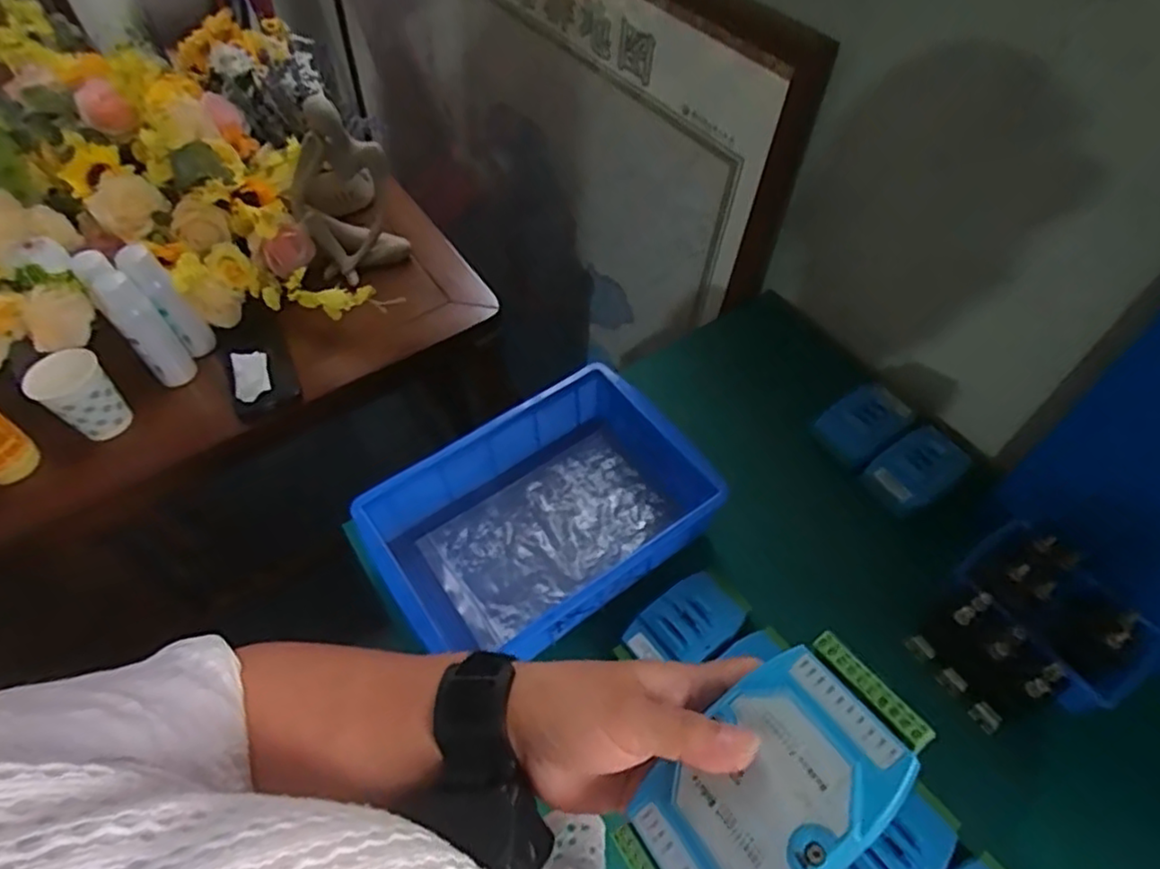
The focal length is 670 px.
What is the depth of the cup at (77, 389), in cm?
74.9
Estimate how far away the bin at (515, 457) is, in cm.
62.6
